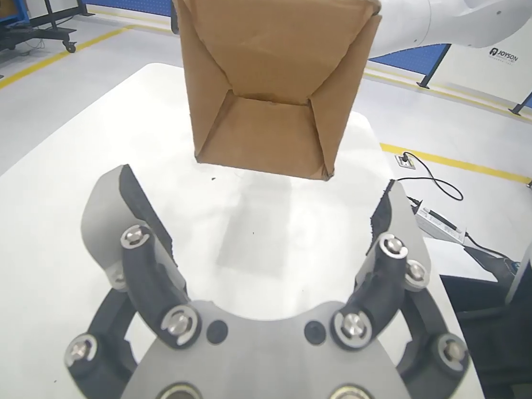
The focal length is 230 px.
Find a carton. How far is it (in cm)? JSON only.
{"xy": [273, 81], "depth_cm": 10.3}
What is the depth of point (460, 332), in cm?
25.3
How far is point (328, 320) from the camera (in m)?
0.059
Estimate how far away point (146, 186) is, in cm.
30.7
